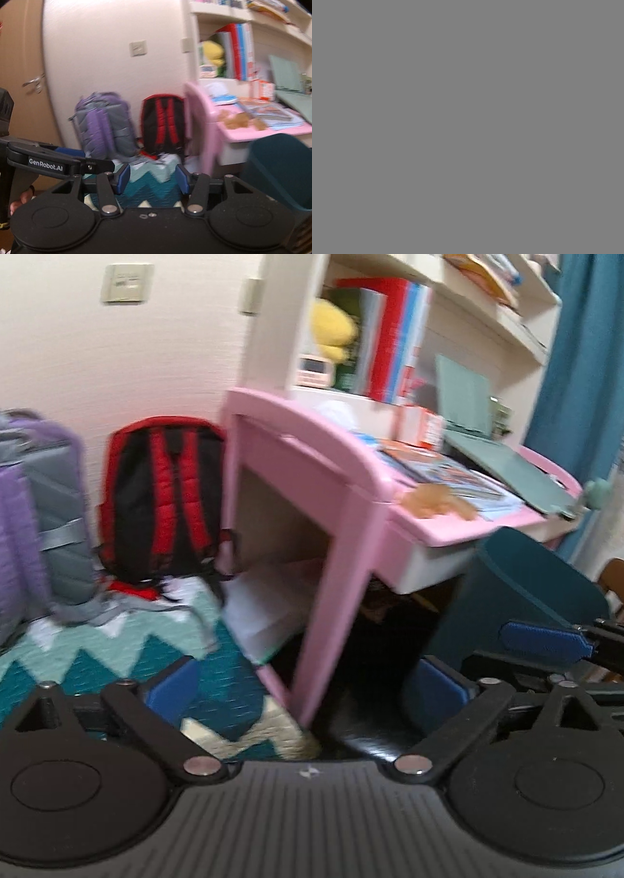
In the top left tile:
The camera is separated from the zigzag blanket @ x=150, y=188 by 670 millimetres.
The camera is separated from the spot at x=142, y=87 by 847 millimetres.
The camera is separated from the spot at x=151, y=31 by 700 millimetres.
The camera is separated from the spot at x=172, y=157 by 859 millimetres.
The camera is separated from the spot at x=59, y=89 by 867 millimetres.
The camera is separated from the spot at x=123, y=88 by 857 millimetres.
